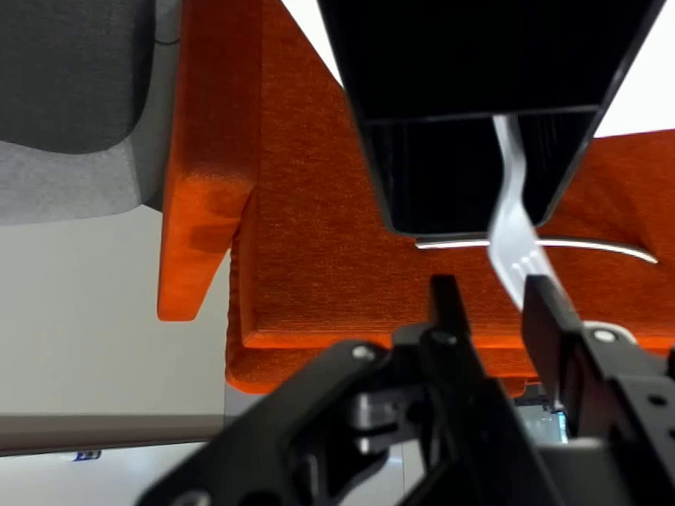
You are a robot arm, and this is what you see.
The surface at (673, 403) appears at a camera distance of 9.2 centimetres.
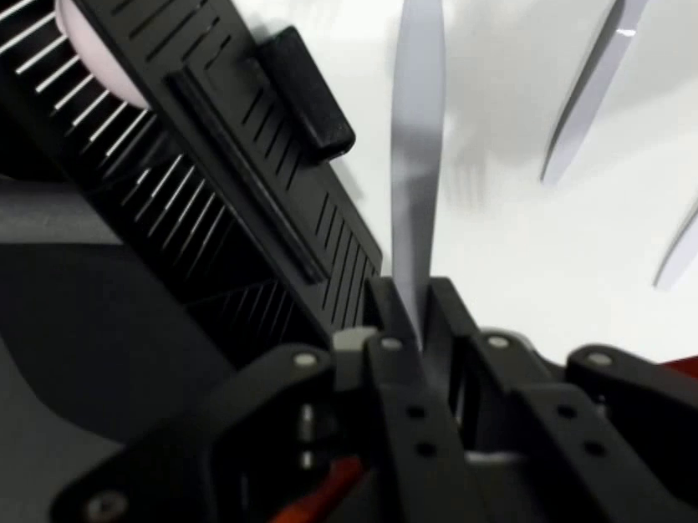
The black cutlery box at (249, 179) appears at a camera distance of 26.5 centimetres.
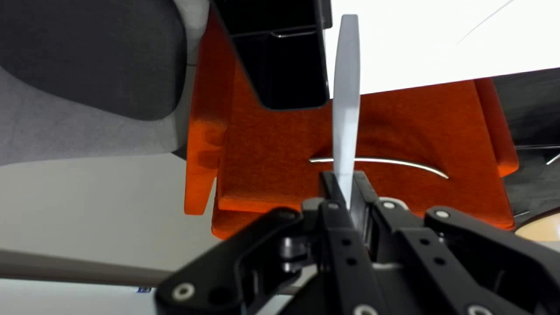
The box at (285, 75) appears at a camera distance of 28.9 centimetres.
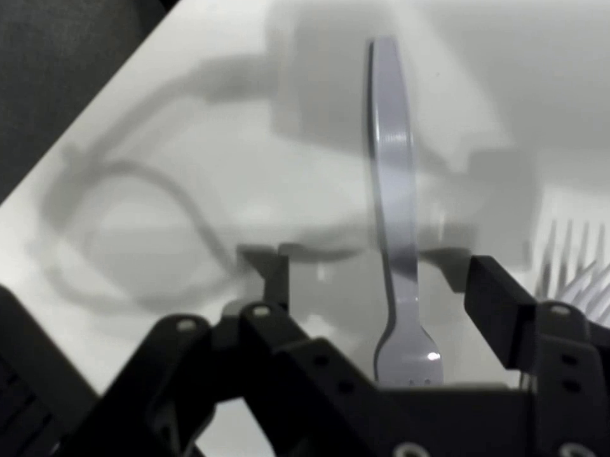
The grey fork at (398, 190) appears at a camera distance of 16.4 centimetres.
